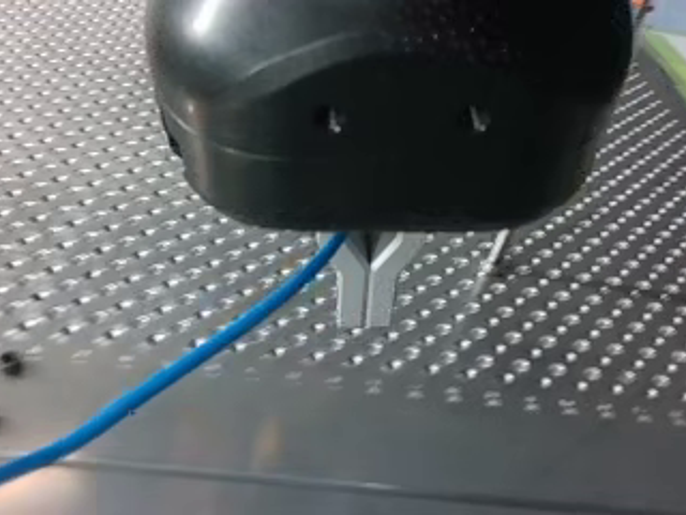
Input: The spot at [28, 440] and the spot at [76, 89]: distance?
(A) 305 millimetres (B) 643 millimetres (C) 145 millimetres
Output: A
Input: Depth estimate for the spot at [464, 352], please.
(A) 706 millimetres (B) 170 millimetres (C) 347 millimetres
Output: C
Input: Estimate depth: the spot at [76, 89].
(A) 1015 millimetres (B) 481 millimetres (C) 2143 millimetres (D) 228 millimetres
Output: B
